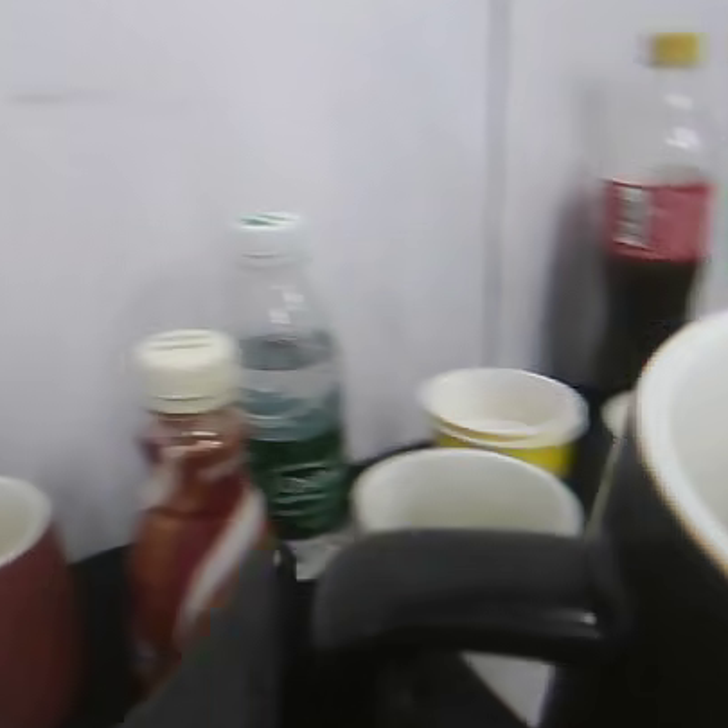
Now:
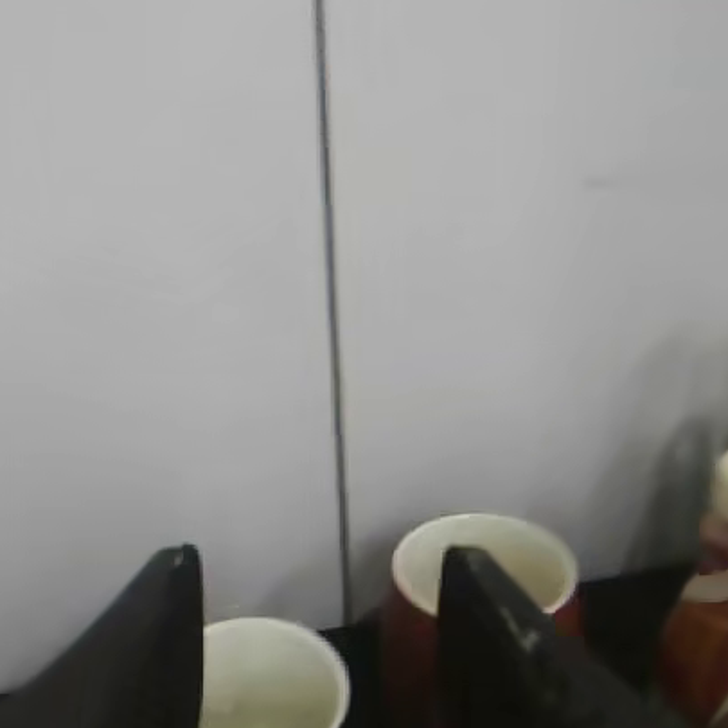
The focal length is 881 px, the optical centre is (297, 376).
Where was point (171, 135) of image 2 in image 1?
out of view
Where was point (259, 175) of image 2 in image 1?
out of view
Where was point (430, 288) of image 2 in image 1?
[1, 304]
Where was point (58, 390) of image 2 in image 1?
out of view
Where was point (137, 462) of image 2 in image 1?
out of view
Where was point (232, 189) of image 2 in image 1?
out of view
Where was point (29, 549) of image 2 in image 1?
out of view
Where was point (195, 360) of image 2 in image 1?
out of view
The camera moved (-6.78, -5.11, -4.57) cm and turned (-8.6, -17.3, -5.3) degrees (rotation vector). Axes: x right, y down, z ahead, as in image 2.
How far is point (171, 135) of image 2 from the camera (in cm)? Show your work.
Match in image 1: out of view, so can't triangulate
Depth ≈ 37.3 cm
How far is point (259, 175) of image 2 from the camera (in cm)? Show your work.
Match in image 1: out of view, so can't triangulate
Depth ≈ 38.4 cm
